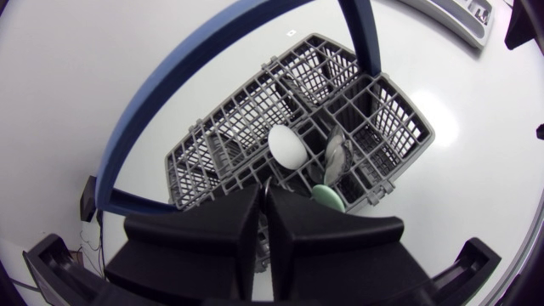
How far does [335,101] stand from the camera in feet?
0.437

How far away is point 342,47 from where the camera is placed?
5.78 inches

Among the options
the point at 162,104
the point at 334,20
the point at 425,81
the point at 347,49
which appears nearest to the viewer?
the point at 162,104

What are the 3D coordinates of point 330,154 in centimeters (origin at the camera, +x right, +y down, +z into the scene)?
(3.6, 0.9, 10.1)

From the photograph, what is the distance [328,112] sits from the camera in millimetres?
132

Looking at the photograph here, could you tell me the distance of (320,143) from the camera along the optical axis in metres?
0.138

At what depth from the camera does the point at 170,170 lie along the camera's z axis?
191 mm

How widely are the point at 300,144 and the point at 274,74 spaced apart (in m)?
0.083

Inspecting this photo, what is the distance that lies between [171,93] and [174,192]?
14.3 centimetres

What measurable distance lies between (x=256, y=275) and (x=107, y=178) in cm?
23.4

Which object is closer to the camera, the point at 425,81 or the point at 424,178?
the point at 424,178

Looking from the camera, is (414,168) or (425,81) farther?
(425,81)

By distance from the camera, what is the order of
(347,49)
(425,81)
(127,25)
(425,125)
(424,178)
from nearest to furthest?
(425,125) < (347,49) < (424,178) < (425,81) < (127,25)

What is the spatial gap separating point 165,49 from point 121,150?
0.555 meters

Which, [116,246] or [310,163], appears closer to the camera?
[310,163]

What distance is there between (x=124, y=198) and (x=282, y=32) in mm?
403

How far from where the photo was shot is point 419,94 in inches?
7.98

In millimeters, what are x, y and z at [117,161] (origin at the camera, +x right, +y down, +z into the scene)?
(-73, 12, 76)

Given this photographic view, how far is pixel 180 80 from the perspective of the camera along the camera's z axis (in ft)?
0.214

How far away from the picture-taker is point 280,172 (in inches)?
5.38

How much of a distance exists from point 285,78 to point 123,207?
173 millimetres

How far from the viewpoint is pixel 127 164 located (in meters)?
0.489

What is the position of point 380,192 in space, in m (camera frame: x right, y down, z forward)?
(0.071, 0.033, 0.099)
